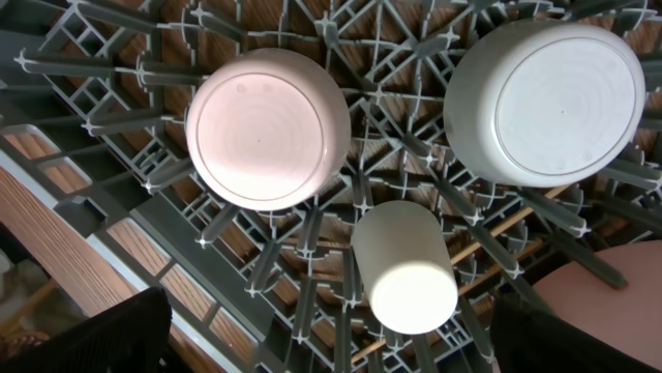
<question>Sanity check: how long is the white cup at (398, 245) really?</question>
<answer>Around 9.9cm, longest side.</answer>
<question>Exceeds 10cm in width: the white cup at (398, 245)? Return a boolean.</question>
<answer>False</answer>
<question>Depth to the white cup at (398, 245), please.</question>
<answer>Somewhere near 22.5cm.</answer>
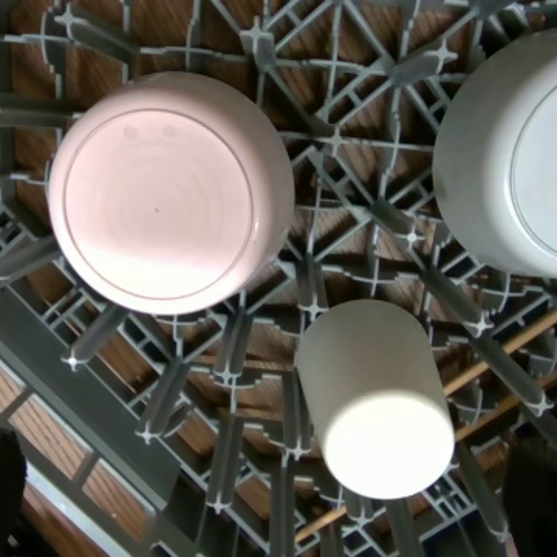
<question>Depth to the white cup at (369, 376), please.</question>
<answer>Somewhere near 21.8cm.</answer>
